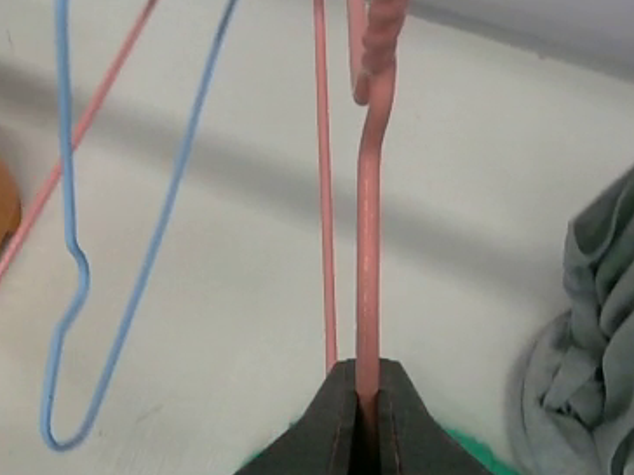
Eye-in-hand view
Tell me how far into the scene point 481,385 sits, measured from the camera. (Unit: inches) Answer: The depth is 21.9in.
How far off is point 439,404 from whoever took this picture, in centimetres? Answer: I'd estimate 55.2cm.
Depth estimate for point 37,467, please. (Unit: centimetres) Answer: 56.0cm or so.
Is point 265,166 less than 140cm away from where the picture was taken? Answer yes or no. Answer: Yes
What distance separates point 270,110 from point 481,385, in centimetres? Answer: Approximately 33.8cm.
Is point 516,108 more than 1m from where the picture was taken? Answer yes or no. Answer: No
